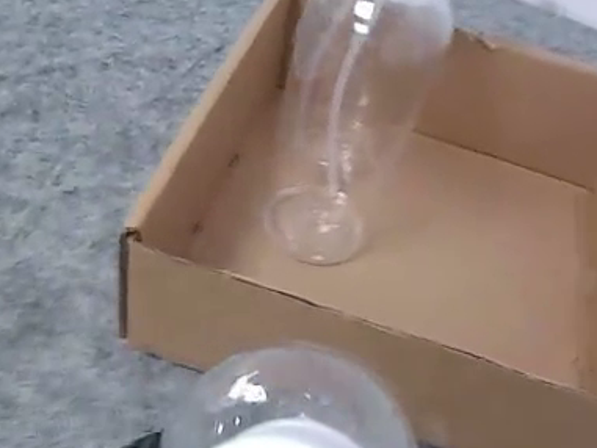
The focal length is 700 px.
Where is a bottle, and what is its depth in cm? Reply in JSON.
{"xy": [373, 33], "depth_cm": 19.3}
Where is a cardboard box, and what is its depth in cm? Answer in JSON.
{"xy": [516, 295], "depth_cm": 26.3}
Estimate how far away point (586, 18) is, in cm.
39.8
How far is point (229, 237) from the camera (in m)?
0.26
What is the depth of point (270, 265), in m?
0.25
